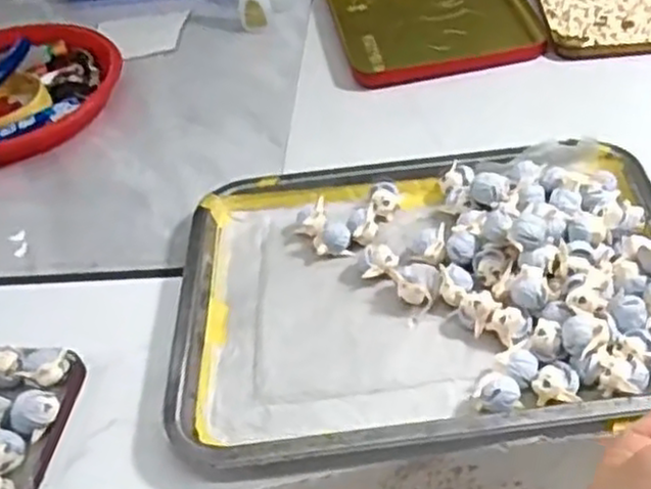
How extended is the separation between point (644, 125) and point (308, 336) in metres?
0.366

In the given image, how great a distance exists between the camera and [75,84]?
82.0cm

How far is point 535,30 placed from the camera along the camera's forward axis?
77.2 cm

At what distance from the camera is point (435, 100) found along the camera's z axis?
0.720 meters

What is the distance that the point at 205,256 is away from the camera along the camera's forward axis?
0.572m

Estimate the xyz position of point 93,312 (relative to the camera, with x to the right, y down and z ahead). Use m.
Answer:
(-0.169, 0.052, 0.573)

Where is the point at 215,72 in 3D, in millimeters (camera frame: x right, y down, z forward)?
(-111, -177, 815)

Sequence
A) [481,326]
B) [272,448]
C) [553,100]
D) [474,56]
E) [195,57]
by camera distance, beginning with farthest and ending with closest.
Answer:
[195,57] → [474,56] → [553,100] → [481,326] → [272,448]

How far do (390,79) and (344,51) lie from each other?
66mm

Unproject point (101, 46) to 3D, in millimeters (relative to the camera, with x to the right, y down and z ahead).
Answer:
(-232, -206, 845)

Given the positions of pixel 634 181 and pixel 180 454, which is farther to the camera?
pixel 634 181

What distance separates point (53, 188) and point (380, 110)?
30.7 cm

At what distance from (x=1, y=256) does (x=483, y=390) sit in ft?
1.373

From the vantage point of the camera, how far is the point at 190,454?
439mm

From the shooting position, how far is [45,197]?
0.703 m

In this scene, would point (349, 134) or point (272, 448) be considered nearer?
point (272, 448)

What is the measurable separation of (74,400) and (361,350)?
191mm

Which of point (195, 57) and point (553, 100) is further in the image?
point (195, 57)

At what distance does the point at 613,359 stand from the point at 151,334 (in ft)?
1.040

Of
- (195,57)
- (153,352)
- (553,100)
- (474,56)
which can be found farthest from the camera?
(195,57)

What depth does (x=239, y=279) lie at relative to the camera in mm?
564

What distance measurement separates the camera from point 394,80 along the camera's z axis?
2.482 ft

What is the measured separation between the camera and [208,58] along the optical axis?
0.843 m
